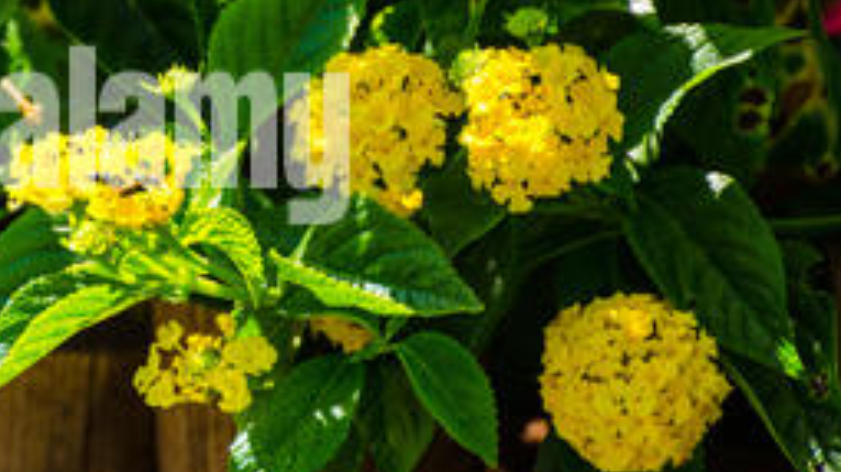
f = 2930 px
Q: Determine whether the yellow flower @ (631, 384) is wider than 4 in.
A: No.
